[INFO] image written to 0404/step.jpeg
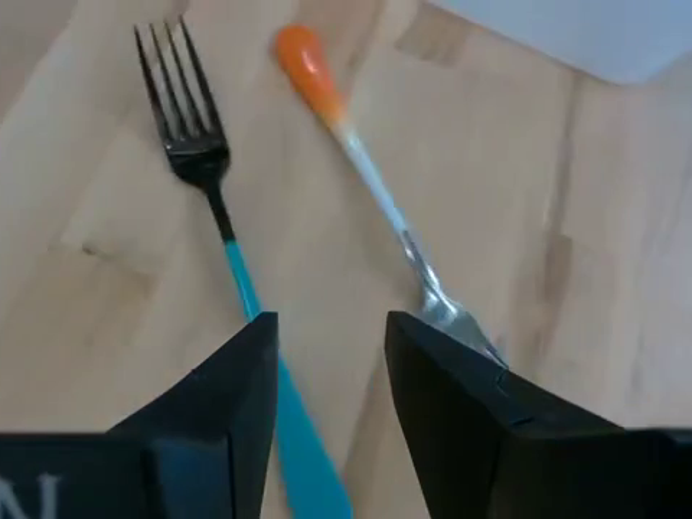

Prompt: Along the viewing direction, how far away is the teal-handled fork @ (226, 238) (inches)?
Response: 7.3

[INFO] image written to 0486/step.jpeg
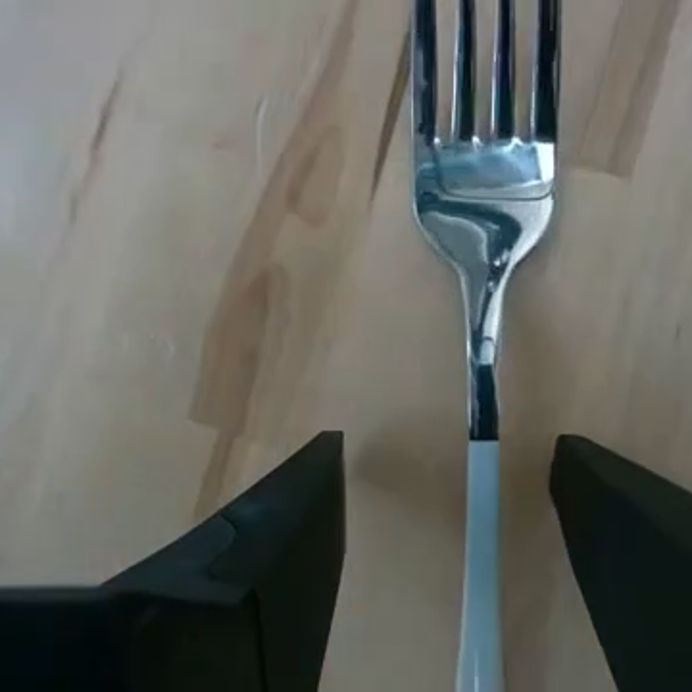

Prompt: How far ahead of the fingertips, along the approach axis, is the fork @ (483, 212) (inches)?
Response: 0.4

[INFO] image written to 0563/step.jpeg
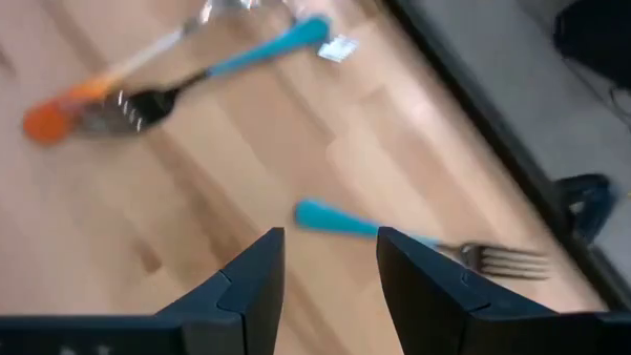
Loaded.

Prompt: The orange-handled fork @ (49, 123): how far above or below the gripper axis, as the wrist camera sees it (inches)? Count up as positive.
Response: +0.8

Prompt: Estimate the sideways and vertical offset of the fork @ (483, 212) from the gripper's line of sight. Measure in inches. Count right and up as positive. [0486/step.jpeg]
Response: +0.2, +1.6

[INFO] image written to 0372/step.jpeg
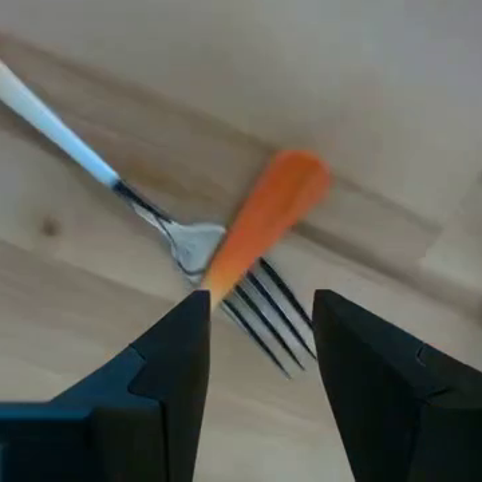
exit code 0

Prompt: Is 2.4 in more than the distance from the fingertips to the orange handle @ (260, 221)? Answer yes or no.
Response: yes

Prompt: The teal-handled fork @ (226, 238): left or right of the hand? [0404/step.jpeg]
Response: left

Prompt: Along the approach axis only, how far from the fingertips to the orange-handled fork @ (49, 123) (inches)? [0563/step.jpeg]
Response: 3.9

